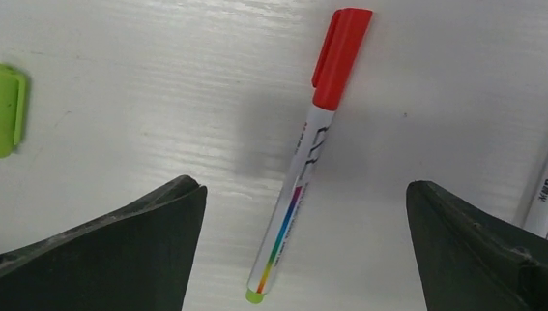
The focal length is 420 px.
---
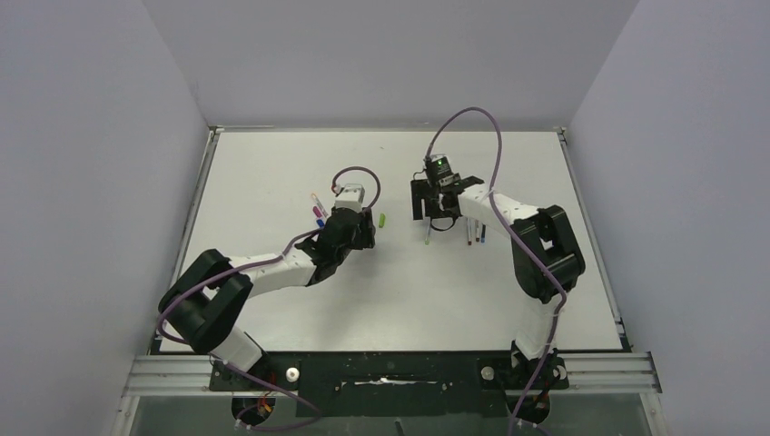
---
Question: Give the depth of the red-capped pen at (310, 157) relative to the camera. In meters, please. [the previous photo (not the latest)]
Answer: 0.178

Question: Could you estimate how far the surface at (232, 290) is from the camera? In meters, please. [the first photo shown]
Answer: 0.211

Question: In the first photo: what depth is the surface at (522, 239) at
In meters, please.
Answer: 0.085

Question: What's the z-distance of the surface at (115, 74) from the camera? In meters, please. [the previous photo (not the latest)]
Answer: 0.185

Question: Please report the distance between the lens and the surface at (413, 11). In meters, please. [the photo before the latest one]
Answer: 0.159

